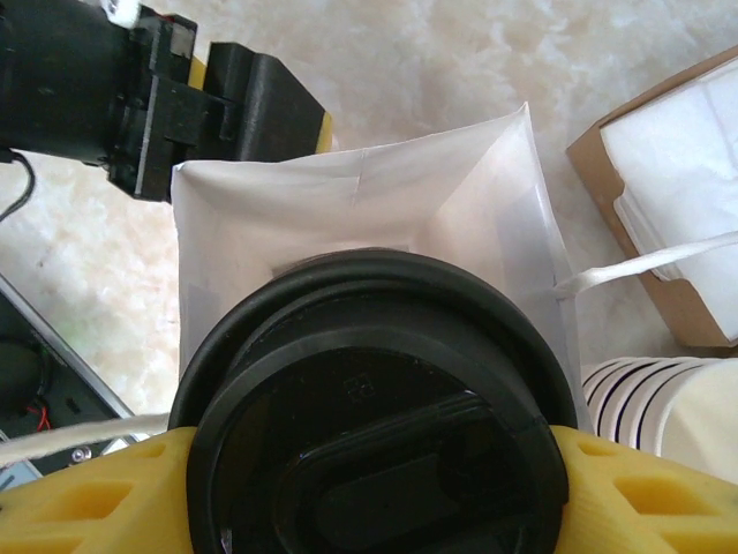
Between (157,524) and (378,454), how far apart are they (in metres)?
0.038

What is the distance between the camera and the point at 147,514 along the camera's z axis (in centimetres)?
6.8

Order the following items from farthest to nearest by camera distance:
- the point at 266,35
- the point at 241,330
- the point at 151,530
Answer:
the point at 266,35 > the point at 241,330 > the point at 151,530

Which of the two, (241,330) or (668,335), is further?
(668,335)

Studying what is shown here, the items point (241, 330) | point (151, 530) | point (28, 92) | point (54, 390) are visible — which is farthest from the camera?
point (54, 390)

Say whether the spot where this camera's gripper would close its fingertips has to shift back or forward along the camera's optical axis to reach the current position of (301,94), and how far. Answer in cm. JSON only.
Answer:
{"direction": "forward", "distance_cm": 9.0}

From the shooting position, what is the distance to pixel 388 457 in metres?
0.080

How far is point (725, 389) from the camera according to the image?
0.208 meters

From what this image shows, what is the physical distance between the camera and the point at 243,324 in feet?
0.306

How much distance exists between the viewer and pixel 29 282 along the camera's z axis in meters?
0.402

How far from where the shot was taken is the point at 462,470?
7.9cm

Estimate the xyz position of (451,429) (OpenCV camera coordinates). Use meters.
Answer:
(0.014, 0.025, 0.078)

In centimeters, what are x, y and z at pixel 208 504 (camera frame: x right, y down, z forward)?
(-2.9, 4.0, 8.0)

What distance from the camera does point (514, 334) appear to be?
0.297 feet

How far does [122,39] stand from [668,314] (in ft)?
1.424

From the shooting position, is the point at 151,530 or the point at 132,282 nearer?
the point at 151,530

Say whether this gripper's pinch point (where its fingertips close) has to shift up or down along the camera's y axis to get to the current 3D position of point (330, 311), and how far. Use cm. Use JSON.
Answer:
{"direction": "up", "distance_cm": 3.0}

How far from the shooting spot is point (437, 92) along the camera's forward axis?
431 millimetres

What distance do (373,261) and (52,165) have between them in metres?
0.455

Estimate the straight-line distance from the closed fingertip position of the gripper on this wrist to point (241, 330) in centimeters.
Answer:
3.7

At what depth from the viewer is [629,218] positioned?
0.379 meters

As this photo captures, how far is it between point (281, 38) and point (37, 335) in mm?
352

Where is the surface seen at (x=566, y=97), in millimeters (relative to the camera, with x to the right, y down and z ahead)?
(189, -177, 431)

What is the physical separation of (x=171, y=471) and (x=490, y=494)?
0.181 ft

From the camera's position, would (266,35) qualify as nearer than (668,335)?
No

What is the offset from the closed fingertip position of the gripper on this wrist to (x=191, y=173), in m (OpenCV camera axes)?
(-0.057, -0.070, 0.050)

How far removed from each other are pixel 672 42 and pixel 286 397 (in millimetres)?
541
